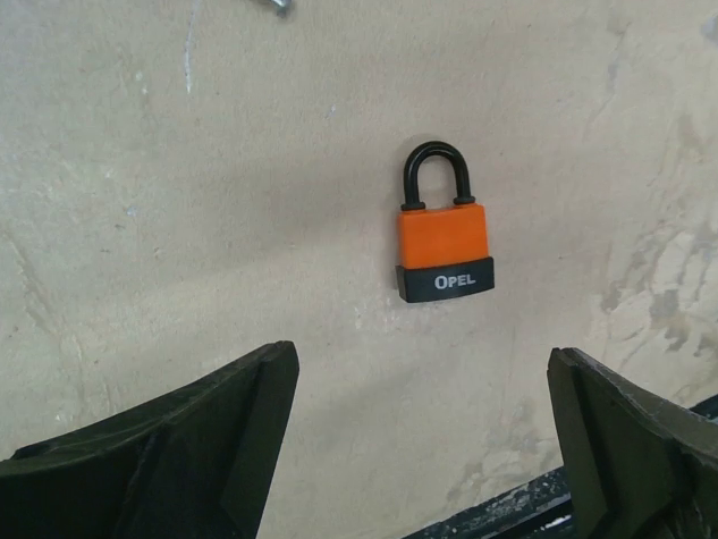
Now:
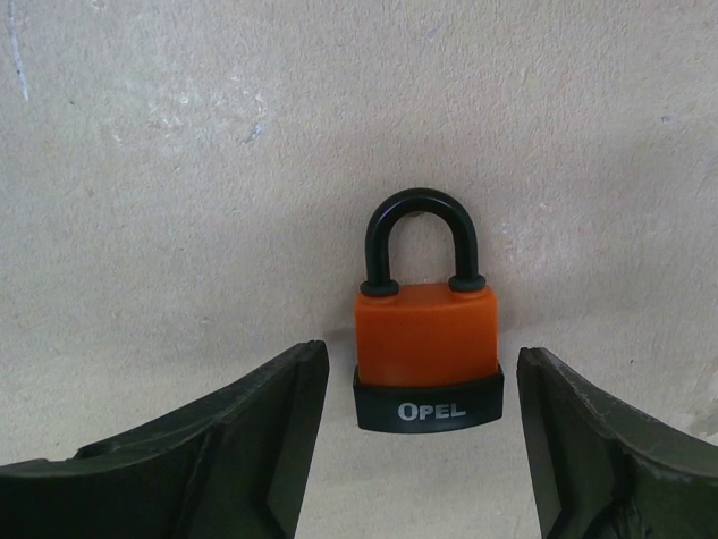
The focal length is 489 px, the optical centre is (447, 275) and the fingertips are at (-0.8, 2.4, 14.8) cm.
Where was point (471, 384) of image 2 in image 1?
[476, 261]
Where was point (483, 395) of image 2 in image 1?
[485, 269]
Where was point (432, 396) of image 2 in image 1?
[455, 270]
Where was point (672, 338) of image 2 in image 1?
[581, 240]
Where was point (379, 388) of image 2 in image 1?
[420, 269]
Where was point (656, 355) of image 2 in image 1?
[573, 252]
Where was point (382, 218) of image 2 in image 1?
[415, 160]
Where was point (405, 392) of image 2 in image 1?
[437, 269]
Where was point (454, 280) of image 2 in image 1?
[457, 198]
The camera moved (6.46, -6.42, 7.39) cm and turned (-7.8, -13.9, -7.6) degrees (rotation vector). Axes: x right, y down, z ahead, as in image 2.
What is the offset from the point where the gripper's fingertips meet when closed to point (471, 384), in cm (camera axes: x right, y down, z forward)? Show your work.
In image 1: (476, 261)
Lens distortion: small
Corrected for the turn = (476, 261) rotated by (7.8, 13.9, 7.6) degrees = (607, 204)
Shift in y = 204 − 384 = -180 px
Pixels from centre = 204 − 275 = -71 px
Depth = (focal length × move down − pixels from centre × move ahead) / shift = (489 × (-6.42) − (-71) × 7.39) / (-180) = (-3139.38 − (-524.69)) / (-180) = -2614.69 / (-180) = 14.5 cm
Right of the camera = (x − centre x) × depth / focal length = (471 − 447) × 14.5 / 489 = 0.7 cm
Down from the camera = (y − centre y) × depth / focal length = (384 − 275) × 14.5 / 489 = 3.2 cm
Offset = (right, down, depth) − fingertips = (0.7, 3.2, 14.5) − (-0.8, 2.4, 14.8) = (1.5, 0.8, -0.3) cm
If I closed now, would that point be between the fingertips? yes
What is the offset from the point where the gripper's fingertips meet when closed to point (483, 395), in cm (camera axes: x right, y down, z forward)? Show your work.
In image 1: (485, 269)
Lens distortion: small
Corrected for the turn = (485, 269) rotated by (7.8, 13.9, 7.6) degrees = (615, 213)
Shift in y = 213 − 395 = -182 px
Pixels from centre = 213 − 275 = -62 px
Depth = (focal length × move down − pixels from centre × move ahead) / shift = (489 × (-6.42) − (-62) × 7.39) / (-182) = (-3139.38 − (-458.18)) / (-182) = -2681.2 / (-182) = 14.7 cm
Right of the camera = (x − centre x) × depth / focal length = (483 − 447) × 14.7 / 489 = 1.1 cm
Down from the camera = (y − centre y) × depth / focal length = (395 − 275) × 14.7 / 489 = 3.6 cm
Offset = (right, down, depth) − fingertips = (1.1, 3.6, 14.7) − (-0.8, 2.4, 14.8) = (1.9, 1.2, -0.1) cm
If I closed now, would that point be between the fingertips? yes
